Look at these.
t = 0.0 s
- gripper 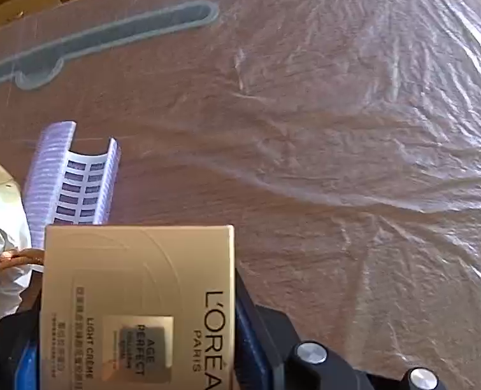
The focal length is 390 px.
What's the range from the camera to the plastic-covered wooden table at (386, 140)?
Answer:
Roughly 19.1 centimetres
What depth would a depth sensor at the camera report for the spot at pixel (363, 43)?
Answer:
Roughly 21.9 centimetres
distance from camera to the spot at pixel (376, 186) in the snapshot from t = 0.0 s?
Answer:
Roughly 18.1 centimetres
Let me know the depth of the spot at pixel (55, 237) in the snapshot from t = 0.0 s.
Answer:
Roughly 8.7 centimetres
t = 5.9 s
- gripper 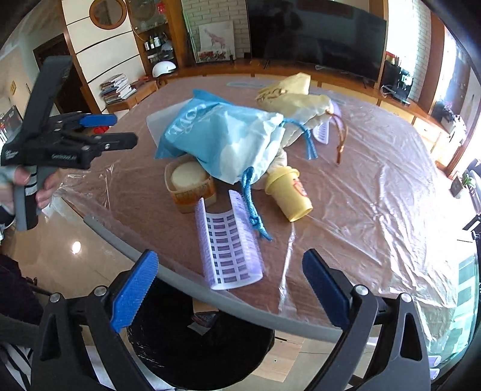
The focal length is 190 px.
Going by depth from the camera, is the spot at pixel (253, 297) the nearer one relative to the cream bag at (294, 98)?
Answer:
Yes
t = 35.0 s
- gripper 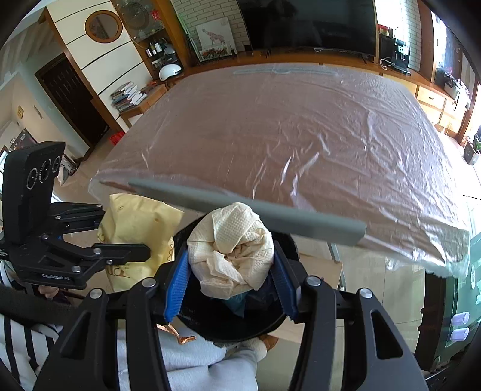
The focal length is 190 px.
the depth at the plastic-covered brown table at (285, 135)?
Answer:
Roughly 23.3 centimetres
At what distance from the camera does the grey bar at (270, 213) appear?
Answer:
Roughly 16.3 centimetres
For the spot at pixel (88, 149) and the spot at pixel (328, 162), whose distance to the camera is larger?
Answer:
The spot at pixel (88, 149)
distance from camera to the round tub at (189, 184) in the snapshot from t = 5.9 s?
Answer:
Roughly 16.3 centimetres
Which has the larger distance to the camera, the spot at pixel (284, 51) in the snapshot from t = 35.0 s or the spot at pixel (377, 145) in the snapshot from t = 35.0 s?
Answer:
The spot at pixel (284, 51) in the snapshot from t = 35.0 s
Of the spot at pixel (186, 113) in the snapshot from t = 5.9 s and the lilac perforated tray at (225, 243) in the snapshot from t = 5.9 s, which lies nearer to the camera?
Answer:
The lilac perforated tray at (225, 243) in the snapshot from t = 5.9 s
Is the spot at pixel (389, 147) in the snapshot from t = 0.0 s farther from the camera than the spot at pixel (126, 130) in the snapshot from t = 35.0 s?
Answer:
No
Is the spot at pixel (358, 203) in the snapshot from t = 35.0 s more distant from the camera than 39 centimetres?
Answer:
No
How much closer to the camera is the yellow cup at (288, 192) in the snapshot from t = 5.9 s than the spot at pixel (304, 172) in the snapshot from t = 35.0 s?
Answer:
4.2 centimetres
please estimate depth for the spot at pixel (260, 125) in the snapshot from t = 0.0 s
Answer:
Roughly 20.1 centimetres
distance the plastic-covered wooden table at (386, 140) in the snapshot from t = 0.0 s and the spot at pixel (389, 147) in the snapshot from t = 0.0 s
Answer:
Roughly 0.4 centimetres
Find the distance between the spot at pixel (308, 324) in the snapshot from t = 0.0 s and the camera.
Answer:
Roughly 15.8 centimetres
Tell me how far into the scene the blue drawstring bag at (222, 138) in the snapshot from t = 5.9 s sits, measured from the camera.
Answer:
Roughly 15.1 centimetres
